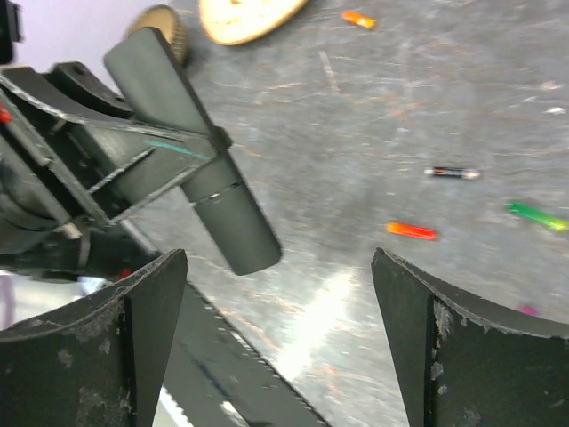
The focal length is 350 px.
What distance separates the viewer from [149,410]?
10.9 cm

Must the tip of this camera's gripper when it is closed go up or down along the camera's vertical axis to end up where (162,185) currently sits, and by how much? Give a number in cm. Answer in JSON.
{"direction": "up", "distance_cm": 3.5}

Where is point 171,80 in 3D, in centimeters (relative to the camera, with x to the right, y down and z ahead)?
(-6.0, -7.2, 18.6)

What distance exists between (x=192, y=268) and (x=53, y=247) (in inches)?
6.09

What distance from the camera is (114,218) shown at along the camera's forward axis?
0.21 metres

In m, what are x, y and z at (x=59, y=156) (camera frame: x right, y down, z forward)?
(-0.126, -0.033, 0.194)

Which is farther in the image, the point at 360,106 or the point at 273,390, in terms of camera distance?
the point at 360,106

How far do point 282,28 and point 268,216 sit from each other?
0.26 m

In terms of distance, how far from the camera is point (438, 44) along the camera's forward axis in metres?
0.36

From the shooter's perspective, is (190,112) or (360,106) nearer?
(190,112)

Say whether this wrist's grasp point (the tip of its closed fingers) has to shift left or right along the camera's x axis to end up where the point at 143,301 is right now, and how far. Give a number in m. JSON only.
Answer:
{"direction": "left", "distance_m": 0.040}

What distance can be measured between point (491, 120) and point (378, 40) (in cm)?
15.8

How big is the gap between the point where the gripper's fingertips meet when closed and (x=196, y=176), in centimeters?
8.4

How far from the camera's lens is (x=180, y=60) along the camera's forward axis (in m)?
0.50

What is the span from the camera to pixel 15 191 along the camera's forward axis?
22.1cm

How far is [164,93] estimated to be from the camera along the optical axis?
18.9 centimetres

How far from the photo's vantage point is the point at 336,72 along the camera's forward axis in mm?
411

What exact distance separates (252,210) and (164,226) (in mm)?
312

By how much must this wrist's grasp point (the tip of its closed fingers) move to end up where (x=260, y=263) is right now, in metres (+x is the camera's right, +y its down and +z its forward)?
(-0.012, 0.014, 0.074)

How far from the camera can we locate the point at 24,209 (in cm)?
22.8

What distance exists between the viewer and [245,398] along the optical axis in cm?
37.0

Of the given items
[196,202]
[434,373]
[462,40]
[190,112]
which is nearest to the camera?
[434,373]

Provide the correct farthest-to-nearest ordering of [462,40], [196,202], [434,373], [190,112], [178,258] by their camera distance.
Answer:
[462,40]
[196,202]
[190,112]
[178,258]
[434,373]

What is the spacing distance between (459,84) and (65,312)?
0.38m

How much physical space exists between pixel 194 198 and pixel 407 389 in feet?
0.51

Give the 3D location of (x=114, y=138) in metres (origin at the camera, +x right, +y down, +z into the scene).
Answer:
(-0.097, -0.043, 0.199)

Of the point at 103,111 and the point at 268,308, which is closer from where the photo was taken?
the point at 103,111
